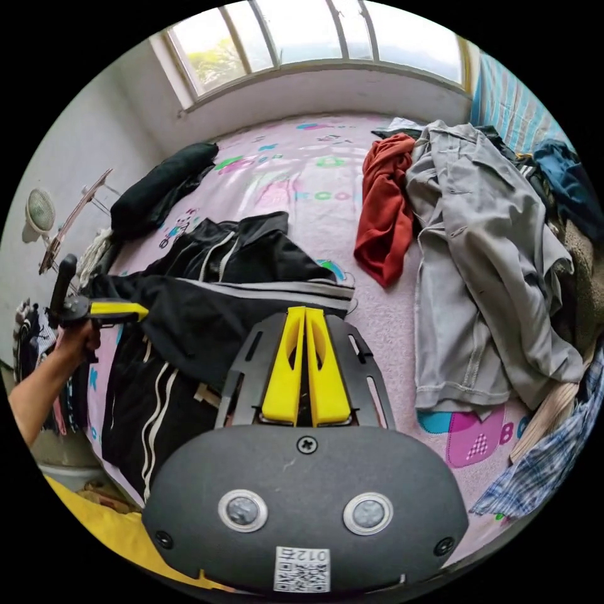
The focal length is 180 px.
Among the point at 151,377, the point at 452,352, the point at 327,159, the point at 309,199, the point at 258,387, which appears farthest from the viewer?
the point at 327,159

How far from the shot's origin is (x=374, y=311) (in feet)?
0.775

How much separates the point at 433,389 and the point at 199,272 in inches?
15.52

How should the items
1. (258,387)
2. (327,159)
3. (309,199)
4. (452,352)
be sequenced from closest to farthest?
(258,387) → (452,352) → (309,199) → (327,159)

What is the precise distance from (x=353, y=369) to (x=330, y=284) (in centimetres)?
15.9

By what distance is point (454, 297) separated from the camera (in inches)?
7.30

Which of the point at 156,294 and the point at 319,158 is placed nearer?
the point at 156,294

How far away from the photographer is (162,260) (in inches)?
12.54

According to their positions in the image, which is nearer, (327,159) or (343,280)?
(343,280)

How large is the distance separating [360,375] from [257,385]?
0.147 ft

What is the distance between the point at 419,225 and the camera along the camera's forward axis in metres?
0.257

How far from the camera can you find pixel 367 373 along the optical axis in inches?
2.86

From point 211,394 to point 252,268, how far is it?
0.206 meters

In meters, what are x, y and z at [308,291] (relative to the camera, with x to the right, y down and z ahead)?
(0.007, -0.020, 0.225)

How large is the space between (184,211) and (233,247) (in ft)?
1.242

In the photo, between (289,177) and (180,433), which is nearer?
(180,433)

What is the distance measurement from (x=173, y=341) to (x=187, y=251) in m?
0.184

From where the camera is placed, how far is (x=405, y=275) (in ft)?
0.816

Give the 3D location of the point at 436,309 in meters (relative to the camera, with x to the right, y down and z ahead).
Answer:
(0.169, 0.002, 0.186)

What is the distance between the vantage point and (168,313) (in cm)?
25.0

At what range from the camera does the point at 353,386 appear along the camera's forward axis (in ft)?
0.221

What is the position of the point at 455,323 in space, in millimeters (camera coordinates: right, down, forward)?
(188, 20, 169)

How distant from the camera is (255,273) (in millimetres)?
273
